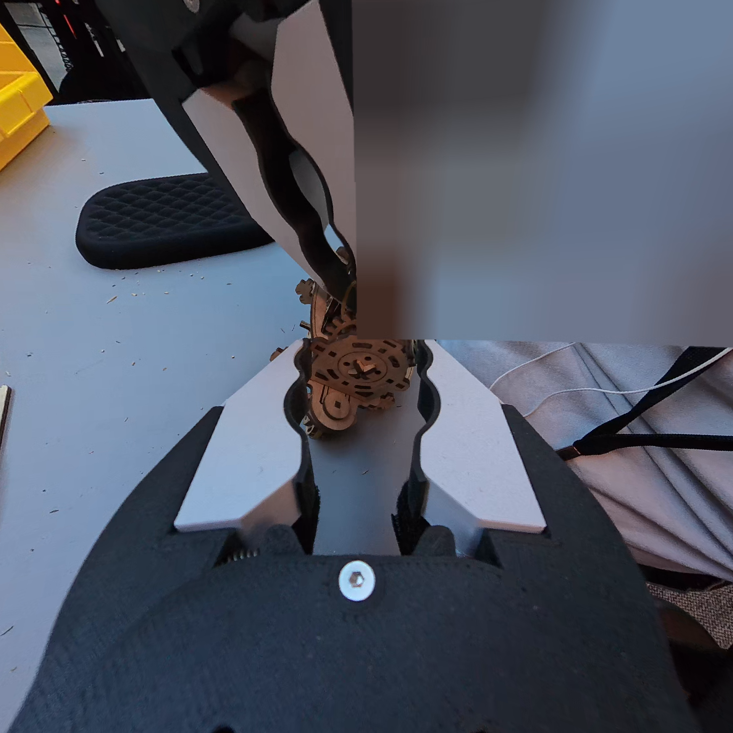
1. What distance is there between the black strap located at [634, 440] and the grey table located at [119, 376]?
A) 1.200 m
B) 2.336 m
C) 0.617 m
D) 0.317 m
D) 0.317 m
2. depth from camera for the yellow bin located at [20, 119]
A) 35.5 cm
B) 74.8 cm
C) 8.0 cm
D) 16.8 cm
A) 35.5 cm
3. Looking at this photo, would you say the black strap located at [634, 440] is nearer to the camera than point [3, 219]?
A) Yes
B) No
A) Yes
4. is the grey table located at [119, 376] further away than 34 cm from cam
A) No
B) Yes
A) No
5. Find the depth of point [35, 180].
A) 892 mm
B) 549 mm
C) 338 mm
C) 338 mm
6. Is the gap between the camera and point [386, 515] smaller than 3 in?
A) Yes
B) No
B) No
